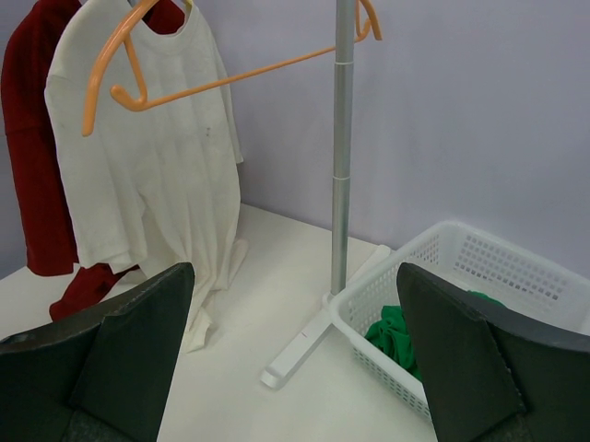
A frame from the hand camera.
To end up at the white t-shirt at (152, 188), should the green garment at (388, 335) be nudged left or right?
[A] right [B] left
-> B
Toward the white t-shirt at (152, 188), does the green garment at (388, 335) need to move up or down in the image?
[A] down [B] up
-> B
